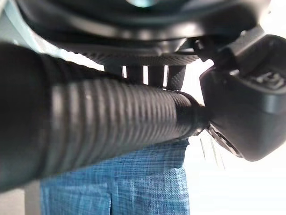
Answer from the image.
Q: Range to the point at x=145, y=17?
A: 0.045 m
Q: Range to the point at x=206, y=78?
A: 0.074 m
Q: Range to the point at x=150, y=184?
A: 0.137 m
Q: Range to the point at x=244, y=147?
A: 0.077 m
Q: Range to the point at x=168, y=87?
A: 0.116 m
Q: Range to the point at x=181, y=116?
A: 0.076 m
